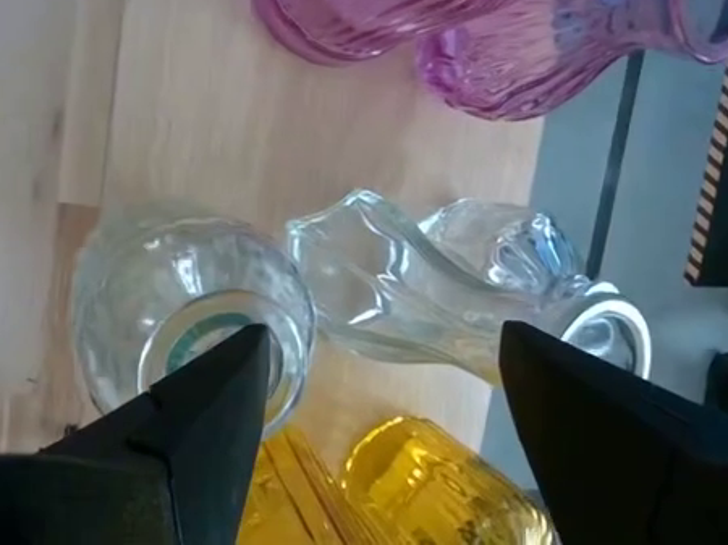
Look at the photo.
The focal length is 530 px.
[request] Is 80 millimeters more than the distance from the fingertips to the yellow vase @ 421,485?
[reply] nope
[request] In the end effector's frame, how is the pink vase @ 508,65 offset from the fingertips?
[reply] 47 millimeters right, 53 millimeters up, 95 millimeters forward
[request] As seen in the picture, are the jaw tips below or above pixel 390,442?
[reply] above
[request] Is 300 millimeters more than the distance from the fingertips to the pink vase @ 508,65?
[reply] yep
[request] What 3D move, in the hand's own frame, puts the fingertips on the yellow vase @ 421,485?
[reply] 24 millimeters right, 114 millimeters down, 78 millimeters forward
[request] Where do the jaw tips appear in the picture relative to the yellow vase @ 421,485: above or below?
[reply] above
